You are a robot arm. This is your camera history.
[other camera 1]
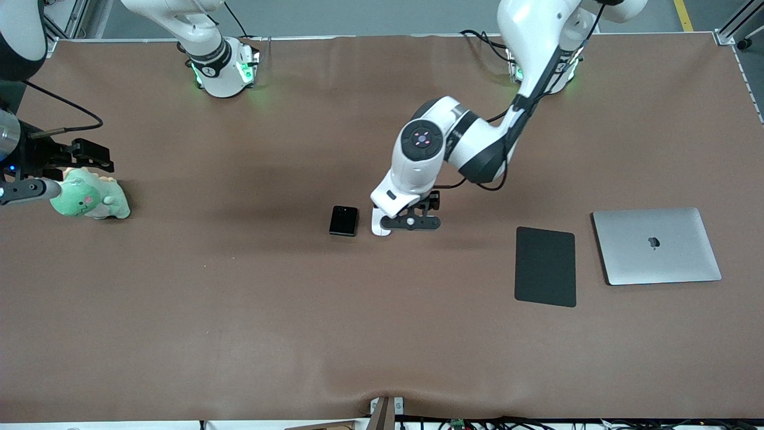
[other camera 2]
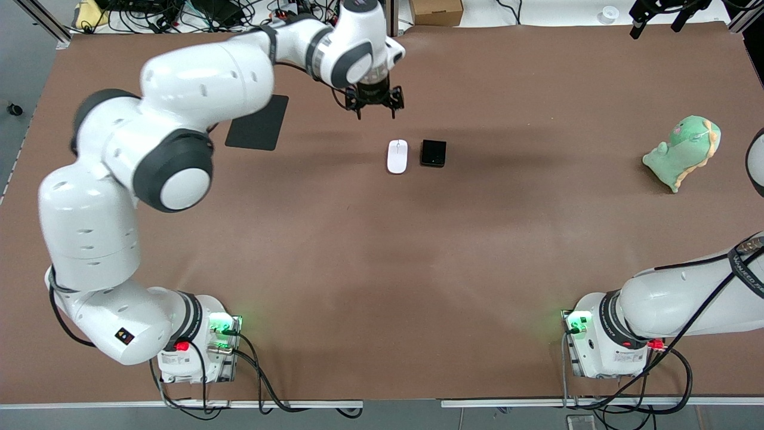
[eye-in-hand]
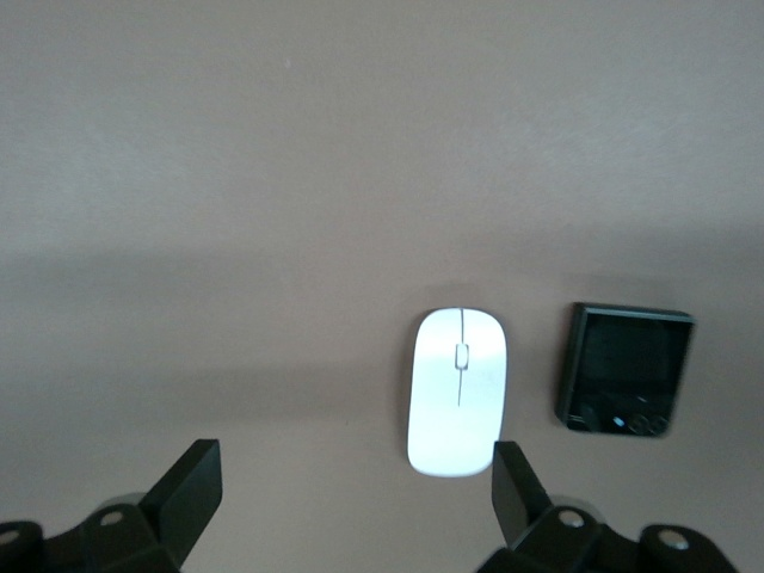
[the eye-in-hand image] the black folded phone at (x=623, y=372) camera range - 11.5 inches
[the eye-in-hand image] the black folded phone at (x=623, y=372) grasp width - 3.0 inches
